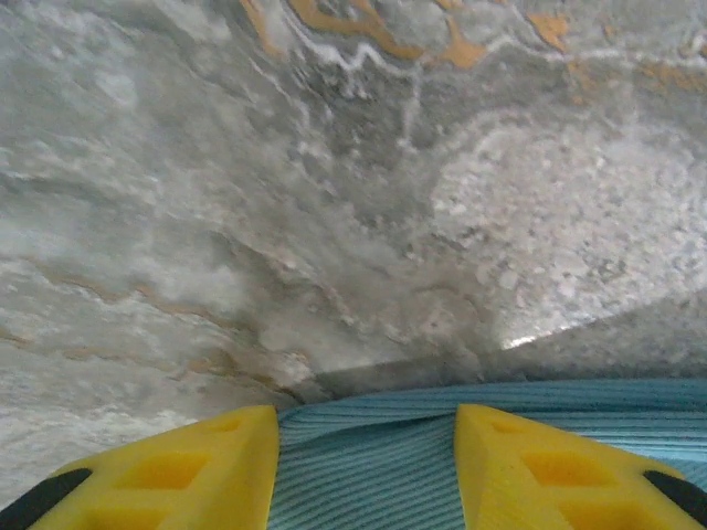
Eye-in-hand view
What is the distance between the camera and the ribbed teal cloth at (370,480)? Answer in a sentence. The depth is 9.8 cm.
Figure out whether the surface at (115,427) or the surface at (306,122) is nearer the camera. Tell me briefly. The surface at (306,122), it seems.
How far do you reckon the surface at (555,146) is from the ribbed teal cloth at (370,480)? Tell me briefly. roughly 8.1 cm
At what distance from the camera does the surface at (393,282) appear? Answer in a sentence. I'd estimate 8.9 cm.
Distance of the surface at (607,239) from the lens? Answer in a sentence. Its depth is about 8.7 cm.
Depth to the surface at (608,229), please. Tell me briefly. Looks like 8.6 cm.
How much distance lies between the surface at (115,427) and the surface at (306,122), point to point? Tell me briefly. Roughly 8.3 cm.
